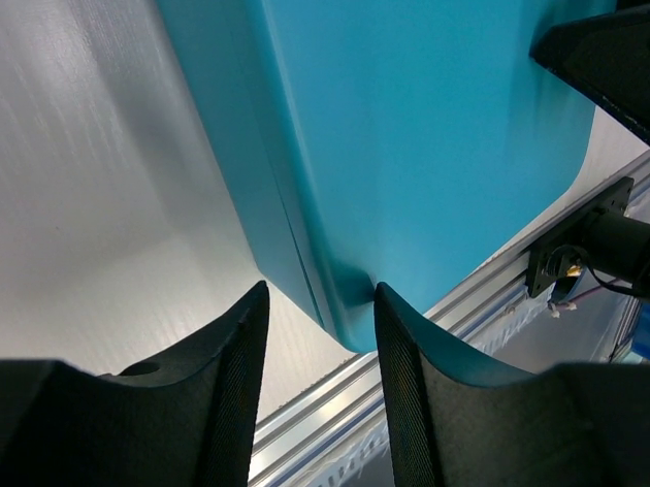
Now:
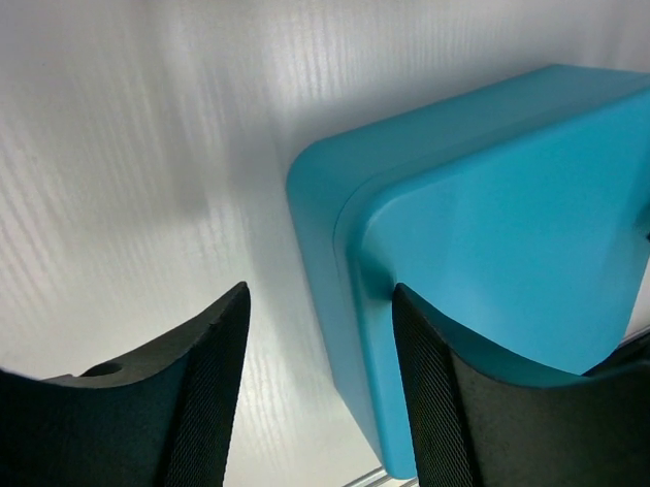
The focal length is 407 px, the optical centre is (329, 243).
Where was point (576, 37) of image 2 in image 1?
out of view
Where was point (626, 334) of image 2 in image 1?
[571, 207]
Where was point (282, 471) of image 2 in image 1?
hidden
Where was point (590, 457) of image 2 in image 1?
on the gripper
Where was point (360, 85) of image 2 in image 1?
out of view
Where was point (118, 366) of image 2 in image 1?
on the gripper
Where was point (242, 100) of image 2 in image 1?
out of view
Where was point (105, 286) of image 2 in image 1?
out of view
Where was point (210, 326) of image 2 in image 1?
on the gripper
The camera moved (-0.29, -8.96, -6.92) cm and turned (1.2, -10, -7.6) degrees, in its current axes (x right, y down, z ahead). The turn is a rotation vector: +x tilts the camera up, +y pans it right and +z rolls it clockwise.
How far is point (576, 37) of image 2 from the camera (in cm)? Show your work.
Same point in image 1: out of view, so can't triangulate
Depth by eye ~ 21.8 cm
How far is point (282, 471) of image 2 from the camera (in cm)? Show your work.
Same point in image 1: hidden, so can't triangulate
Depth by eye ~ 27.9 cm
